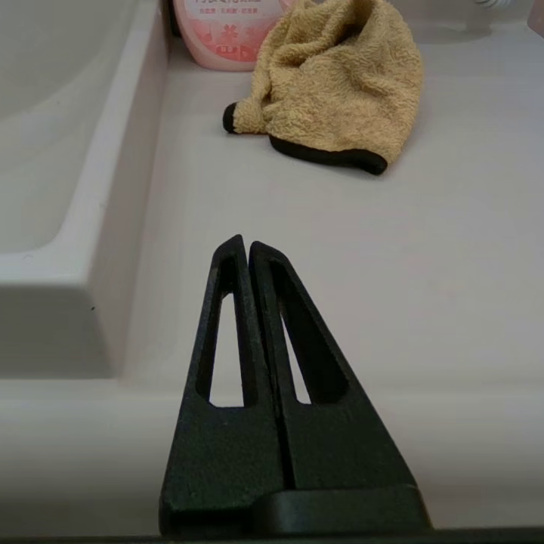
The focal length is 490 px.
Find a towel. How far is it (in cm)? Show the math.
Location: (337, 78)
Opposite edges: (260, 48), (417, 109)
Span in pixels = sqrt((417 - 260)^2 + (109 - 48)^2) = 168 px
Actual span: about 12.2 cm
Distance = focal length * actual span / span in pixels = 490 * 12.2 / 168 = 35.6 cm
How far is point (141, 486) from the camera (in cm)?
17.6
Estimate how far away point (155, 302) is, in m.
0.235
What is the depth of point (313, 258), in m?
0.256
